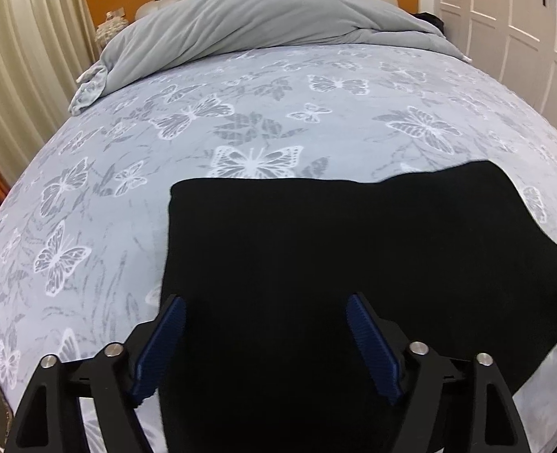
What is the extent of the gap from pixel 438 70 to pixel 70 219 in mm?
989

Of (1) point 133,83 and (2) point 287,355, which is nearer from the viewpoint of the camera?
(2) point 287,355

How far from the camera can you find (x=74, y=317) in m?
0.173

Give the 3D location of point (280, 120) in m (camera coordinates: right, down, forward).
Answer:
(0.005, -0.154, 0.347)

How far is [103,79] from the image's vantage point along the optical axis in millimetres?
610

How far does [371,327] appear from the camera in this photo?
0.088 m

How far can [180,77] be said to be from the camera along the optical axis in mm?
605

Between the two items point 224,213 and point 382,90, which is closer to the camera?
point 224,213

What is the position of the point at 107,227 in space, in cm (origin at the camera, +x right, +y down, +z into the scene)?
(-19.4, 0.0, 24.2)

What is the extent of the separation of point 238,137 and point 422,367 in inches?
12.97

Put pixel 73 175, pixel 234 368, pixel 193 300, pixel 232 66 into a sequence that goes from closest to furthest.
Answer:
pixel 234 368 < pixel 193 300 < pixel 73 175 < pixel 232 66

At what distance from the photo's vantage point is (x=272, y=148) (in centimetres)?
30.1

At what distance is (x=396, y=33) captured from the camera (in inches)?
29.98

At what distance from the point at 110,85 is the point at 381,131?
2.830 ft

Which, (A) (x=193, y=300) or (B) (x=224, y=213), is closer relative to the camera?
(A) (x=193, y=300)

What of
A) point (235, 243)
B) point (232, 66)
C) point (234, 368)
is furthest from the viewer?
point (232, 66)

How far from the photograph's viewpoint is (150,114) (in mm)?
437

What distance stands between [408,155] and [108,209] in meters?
0.376

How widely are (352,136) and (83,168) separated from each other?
44.3 centimetres

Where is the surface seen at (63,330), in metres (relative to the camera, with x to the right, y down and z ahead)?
(-0.209, 0.101, 0.163)

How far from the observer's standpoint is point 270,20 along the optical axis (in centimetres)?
63.2

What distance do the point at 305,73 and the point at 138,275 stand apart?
520mm

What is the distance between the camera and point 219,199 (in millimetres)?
181
